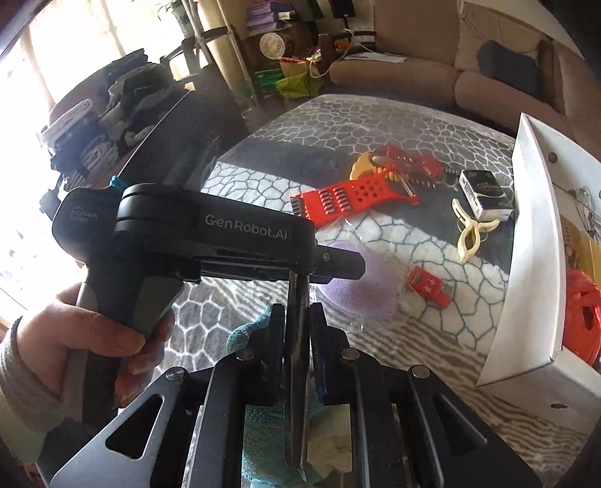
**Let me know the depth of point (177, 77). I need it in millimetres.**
943

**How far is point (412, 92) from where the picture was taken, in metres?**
0.700

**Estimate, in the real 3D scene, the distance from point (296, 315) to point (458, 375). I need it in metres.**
0.154

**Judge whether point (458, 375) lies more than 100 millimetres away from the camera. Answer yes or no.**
yes

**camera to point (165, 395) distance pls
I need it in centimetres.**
5.2

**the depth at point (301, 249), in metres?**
0.088

